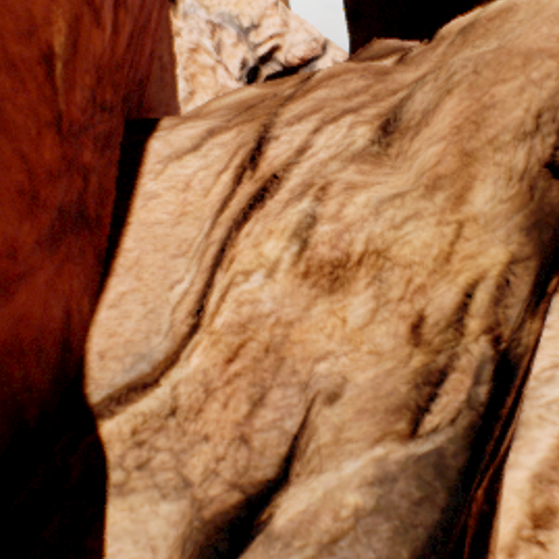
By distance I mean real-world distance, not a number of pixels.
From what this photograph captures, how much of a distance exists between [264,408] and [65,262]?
66.7 inches

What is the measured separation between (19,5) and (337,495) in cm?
335

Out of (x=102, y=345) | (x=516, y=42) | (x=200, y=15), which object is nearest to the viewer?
(x=516, y=42)

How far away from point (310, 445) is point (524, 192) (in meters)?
2.25

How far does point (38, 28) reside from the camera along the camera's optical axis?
385 centimetres

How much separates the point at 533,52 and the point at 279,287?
8.50 ft

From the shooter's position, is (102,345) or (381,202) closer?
(381,202)

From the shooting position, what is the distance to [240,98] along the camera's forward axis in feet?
22.5

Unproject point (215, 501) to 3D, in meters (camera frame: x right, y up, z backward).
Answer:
(-0.39, -1.42, -4.62)

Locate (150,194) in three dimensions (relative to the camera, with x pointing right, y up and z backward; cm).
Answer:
(-113, 79, -607)

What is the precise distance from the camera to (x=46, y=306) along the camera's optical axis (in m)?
4.60

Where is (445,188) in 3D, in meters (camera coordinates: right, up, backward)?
(1.23, 0.68, -4.74)

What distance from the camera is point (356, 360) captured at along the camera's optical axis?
4732mm

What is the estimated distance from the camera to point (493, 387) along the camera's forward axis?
13.0 feet

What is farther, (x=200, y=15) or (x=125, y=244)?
(x=200, y=15)

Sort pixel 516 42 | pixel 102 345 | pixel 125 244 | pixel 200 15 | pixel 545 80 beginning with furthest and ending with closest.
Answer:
pixel 200 15 > pixel 125 244 > pixel 102 345 > pixel 516 42 > pixel 545 80

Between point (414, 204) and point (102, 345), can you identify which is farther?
point (102, 345)

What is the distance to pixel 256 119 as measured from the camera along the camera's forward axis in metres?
6.16

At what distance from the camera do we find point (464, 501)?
3691 mm

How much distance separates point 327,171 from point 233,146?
1.23m

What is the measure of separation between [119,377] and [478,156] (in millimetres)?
3168

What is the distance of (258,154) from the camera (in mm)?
5816

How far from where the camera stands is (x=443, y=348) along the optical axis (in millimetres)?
4439
